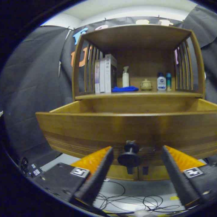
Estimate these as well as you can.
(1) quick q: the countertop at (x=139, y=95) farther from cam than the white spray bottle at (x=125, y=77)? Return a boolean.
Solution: false
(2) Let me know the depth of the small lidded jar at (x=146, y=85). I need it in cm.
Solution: 54.6 cm
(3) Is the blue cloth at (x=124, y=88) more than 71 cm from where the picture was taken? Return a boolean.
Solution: false
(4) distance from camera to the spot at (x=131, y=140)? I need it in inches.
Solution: 6.1 in
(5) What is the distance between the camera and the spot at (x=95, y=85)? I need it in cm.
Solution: 57.9 cm
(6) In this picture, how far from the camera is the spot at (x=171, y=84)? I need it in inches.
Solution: 21.6 in
